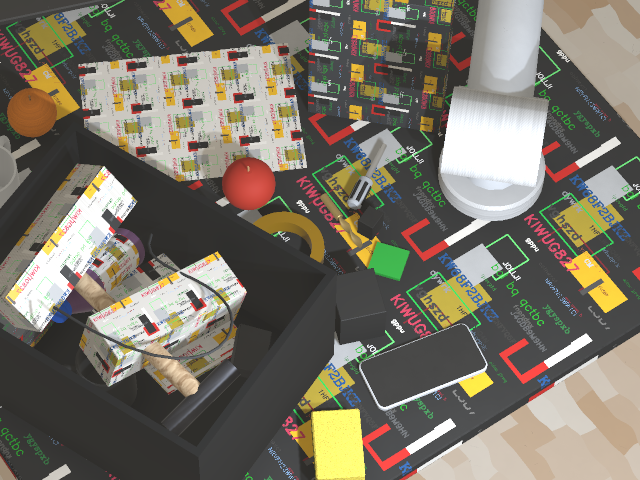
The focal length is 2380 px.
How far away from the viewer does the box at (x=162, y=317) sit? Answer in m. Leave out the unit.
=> 2.93
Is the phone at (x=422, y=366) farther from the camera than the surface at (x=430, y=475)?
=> No.
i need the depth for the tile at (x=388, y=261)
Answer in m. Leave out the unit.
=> 3.19
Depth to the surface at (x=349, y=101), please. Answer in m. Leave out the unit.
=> 3.27
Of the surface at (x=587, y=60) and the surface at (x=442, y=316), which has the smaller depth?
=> surface at (x=442, y=316)
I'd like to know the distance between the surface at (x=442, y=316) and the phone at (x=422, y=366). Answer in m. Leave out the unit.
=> 0.08
